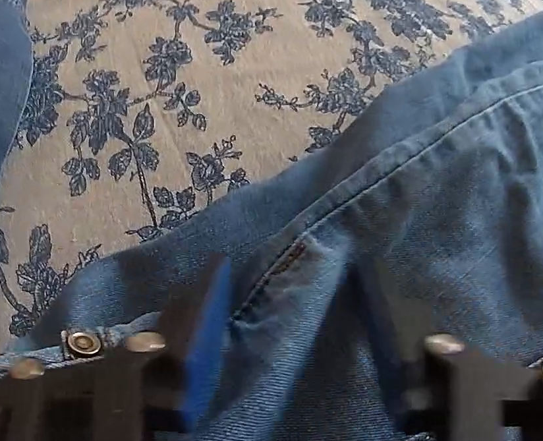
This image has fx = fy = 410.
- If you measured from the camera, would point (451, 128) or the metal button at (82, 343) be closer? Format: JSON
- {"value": "metal button at (82, 343)"}
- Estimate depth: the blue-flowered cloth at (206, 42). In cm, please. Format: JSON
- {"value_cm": 18.3}
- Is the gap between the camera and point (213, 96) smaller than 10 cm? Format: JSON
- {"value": false}
